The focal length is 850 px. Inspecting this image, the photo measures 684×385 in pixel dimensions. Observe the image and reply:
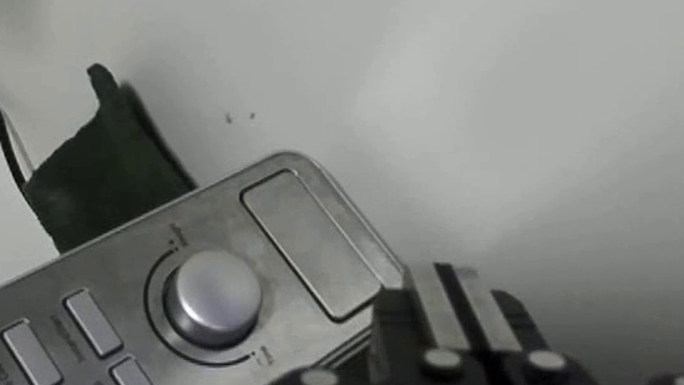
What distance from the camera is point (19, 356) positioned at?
0.804ft

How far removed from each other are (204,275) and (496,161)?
0.10m

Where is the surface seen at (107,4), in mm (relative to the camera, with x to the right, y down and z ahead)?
(-118, -95, 425)

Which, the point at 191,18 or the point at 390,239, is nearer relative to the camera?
the point at 390,239

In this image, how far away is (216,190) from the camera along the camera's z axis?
1.004 feet

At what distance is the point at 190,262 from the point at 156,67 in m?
0.17

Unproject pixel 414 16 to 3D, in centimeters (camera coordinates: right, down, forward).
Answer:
(2.3, -5.8, 29.2)

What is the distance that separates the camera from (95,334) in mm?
258

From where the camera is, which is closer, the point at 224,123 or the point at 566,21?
the point at 566,21

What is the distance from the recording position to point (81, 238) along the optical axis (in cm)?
49.0

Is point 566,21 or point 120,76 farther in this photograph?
point 120,76

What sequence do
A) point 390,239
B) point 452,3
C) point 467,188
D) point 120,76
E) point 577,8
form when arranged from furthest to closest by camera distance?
point 120,76
point 390,239
point 467,188
point 452,3
point 577,8

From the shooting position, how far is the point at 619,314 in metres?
0.28

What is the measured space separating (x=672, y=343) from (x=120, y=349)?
0.17 metres

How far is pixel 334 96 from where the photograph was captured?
13.12 inches

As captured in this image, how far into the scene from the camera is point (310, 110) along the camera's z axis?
34.6cm

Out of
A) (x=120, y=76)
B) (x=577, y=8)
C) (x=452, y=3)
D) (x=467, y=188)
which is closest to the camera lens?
(x=577, y=8)

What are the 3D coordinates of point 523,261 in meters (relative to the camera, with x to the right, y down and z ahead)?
(0.061, 0.024, 0.299)

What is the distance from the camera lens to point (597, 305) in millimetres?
284

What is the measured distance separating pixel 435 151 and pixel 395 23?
0.05m

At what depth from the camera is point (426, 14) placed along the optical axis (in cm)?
28.7

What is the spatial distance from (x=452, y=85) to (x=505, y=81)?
0.068 feet

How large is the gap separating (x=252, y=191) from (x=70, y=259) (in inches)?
2.88
